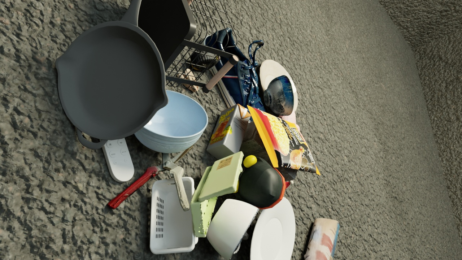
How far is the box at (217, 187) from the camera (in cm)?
62.8
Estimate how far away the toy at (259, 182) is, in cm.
70.4
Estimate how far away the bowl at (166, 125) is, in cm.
63.9
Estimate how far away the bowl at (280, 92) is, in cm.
92.1
